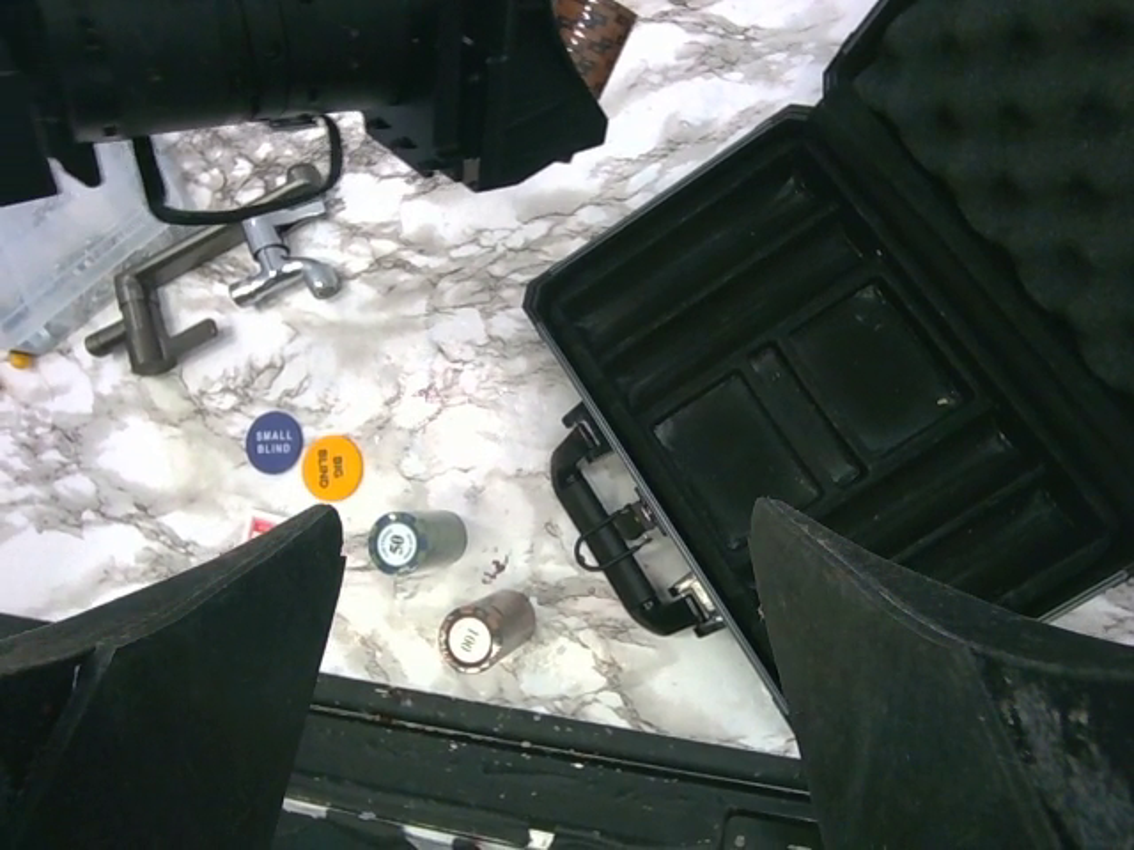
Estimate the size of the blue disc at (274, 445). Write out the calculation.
Physical size ≈ 4.8 cm
Edge pixels: (274, 411), (274, 473)
Apparent size = 473 - 411 = 62 px
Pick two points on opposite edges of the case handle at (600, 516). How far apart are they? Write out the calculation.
Physical size ≈ 13.6 cm
Edge pixels: (560, 443), (664, 634)
Apparent size = √((664 - 560)² + (634 - 443)²) = 217 px
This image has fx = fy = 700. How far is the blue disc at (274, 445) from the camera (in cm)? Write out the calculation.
Depth = focal length · physical size / apparent size = 700 · 4.8 / 62 = 54.2 cm
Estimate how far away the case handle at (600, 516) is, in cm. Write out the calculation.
Depth = focal length · physical size / apparent size = 700 · 13.6 / 217 = 43.9 cm
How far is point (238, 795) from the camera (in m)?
0.102
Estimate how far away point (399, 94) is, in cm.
24.0
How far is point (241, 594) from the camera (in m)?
0.104
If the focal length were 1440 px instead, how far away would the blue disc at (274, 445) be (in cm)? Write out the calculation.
Depth = focal length · physical size / apparent size = 1440 · 4.8 / 62 = 111.5 cm
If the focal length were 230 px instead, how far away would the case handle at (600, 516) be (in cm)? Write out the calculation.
Depth = focal length · physical size / apparent size = 230 · 13.6 / 217 = 14.4 cm
